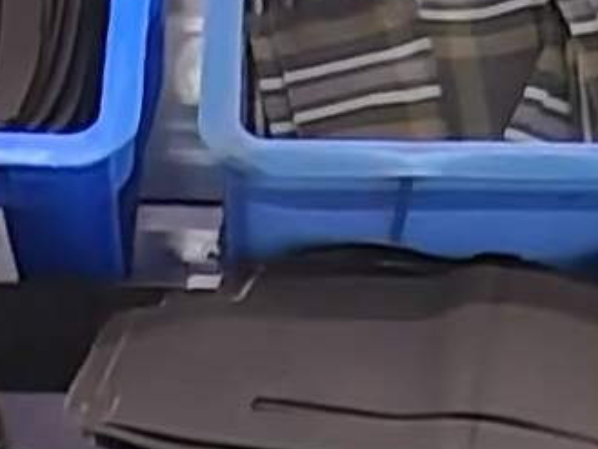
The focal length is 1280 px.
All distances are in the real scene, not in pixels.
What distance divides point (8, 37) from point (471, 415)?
31.1 cm

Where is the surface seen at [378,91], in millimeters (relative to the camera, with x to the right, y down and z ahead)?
(41, -68, 655)

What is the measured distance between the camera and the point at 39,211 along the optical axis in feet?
1.863

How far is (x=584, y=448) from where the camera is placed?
43.2 centimetres

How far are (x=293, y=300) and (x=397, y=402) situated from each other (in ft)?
0.317

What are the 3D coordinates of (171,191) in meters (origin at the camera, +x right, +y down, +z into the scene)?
(-0.078, -0.020, 0.788)

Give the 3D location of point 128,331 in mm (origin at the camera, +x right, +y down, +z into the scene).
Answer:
(-71, 45, 534)

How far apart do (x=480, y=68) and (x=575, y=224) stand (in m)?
0.114

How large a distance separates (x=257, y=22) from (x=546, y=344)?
0.852 ft

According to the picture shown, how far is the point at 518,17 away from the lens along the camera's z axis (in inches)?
27.39

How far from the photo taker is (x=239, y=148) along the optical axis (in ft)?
1.793

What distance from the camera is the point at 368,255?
0.596 metres

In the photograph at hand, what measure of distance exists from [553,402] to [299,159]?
0.532 ft

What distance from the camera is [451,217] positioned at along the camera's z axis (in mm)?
594

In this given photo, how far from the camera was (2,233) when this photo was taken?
569mm

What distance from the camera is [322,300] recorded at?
54.4cm

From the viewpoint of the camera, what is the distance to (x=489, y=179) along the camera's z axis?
0.572 meters
